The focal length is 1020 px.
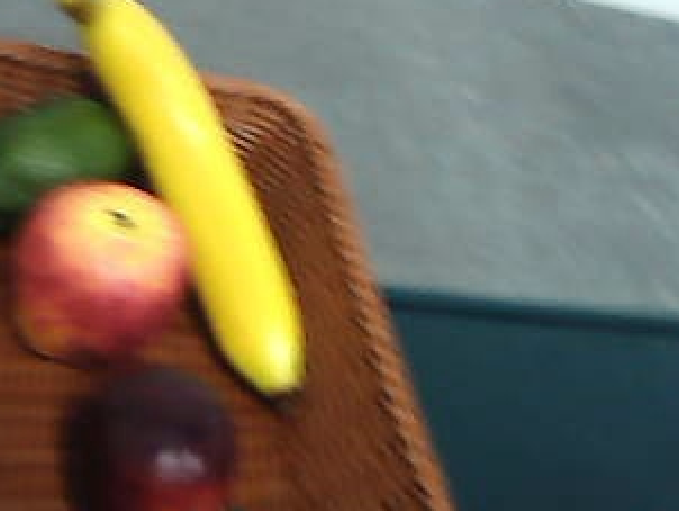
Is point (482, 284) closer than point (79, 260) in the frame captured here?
No

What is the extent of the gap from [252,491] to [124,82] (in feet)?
0.593

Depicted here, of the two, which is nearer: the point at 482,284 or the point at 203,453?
the point at 203,453

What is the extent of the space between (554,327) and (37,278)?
30.7cm

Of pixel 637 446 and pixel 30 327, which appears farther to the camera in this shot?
pixel 637 446

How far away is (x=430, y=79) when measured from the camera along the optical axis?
712 millimetres

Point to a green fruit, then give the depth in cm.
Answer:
(46, 156), 41.6 cm

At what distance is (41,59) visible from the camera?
0.457m

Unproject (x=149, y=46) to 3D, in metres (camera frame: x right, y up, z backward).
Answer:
(-0.081, 0.089, -0.433)

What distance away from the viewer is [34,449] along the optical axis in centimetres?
37.9

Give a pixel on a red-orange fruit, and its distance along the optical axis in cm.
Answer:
[95,269], 36.8 cm

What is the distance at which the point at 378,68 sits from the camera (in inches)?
27.31

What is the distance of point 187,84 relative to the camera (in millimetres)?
444

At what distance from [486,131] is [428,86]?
0.050 meters

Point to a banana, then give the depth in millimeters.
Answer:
(201, 174), 436 millimeters

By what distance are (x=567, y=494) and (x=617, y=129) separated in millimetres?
355

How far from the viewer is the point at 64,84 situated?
0.464 metres

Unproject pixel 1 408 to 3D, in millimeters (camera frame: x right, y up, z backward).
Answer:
(-131, -59, -383)

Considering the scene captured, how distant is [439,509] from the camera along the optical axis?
1.223 feet

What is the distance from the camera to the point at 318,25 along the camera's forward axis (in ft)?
2.303

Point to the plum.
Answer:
[154, 451]
